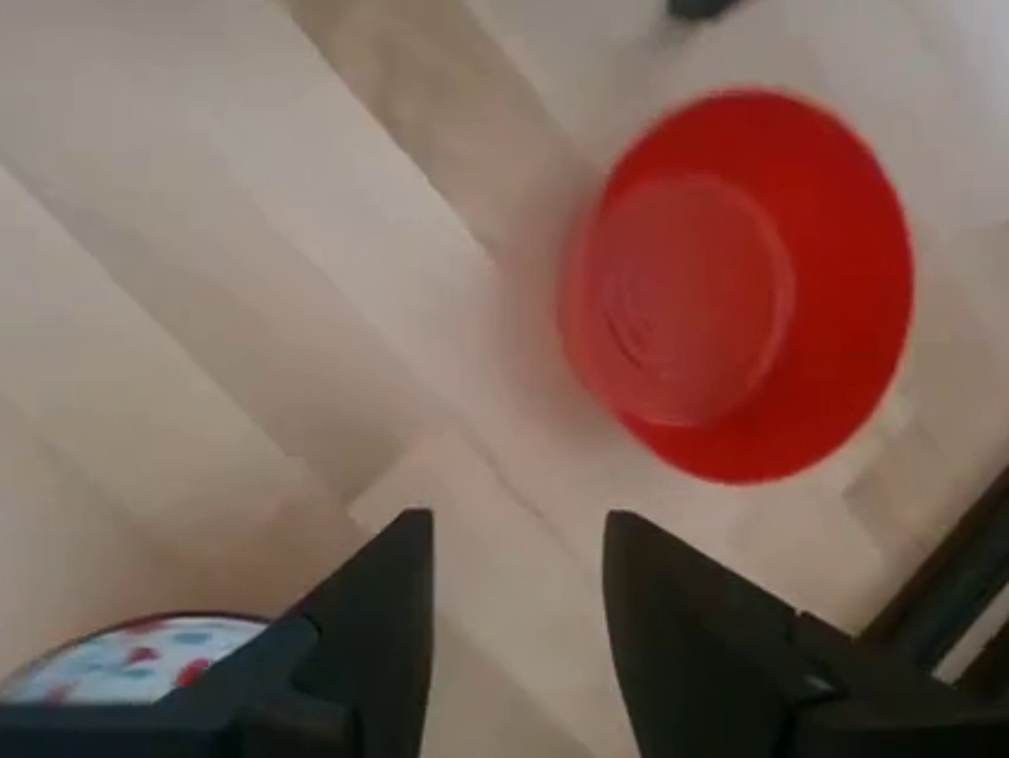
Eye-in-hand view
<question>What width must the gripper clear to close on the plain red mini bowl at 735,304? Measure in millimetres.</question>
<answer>Roughly 115 millimetres</answer>
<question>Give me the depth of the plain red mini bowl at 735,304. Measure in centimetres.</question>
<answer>Roughly 27.7 centimetres</answer>
